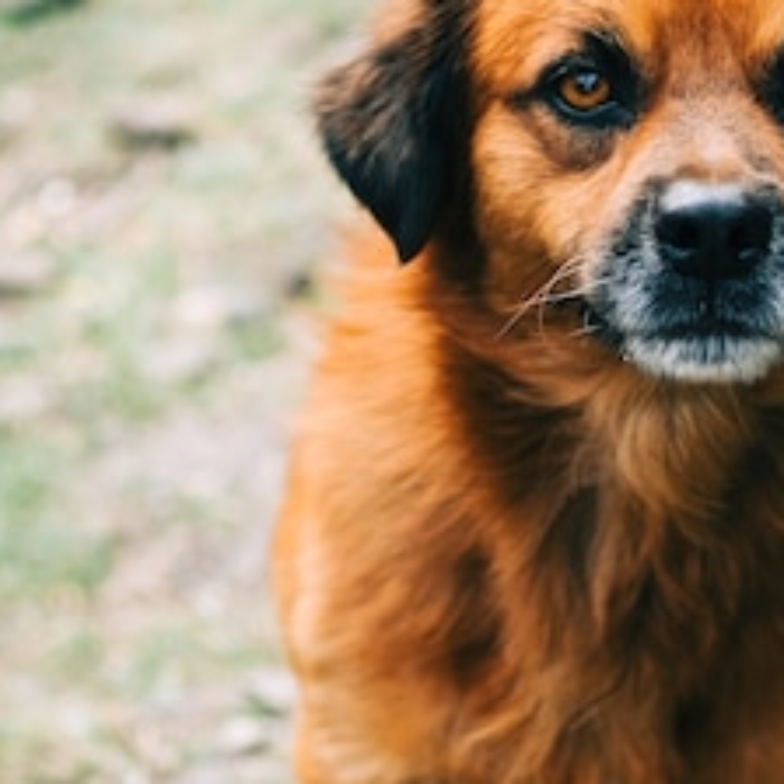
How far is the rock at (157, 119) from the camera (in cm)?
516.8
